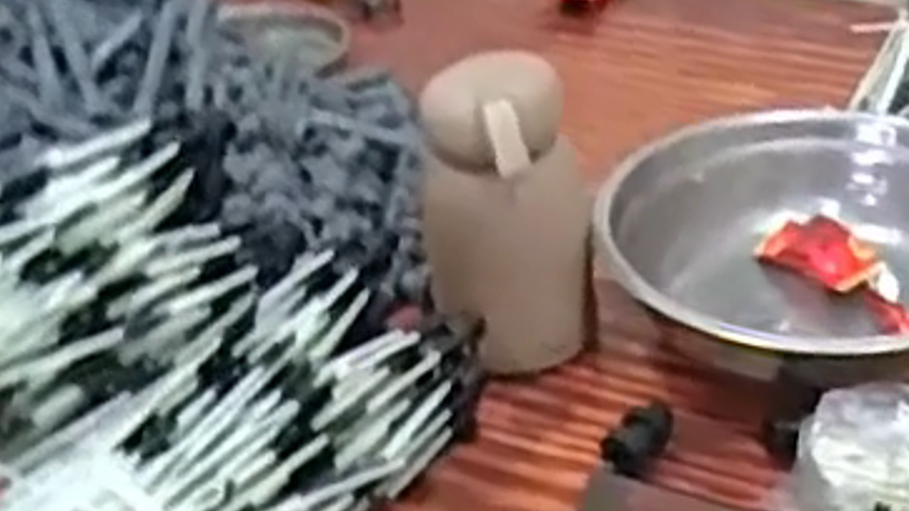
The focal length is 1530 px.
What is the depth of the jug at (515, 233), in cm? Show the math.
Edge pixels: (503, 49), (509, 376)
True size ≈ 15.4 cm
Size in pixels = √((509 - 503)² + (376 - 49)²) = 327 px
Depth = focal length · true size / size in pixels = 1530 · 15.4 / 327 = 72.1 cm
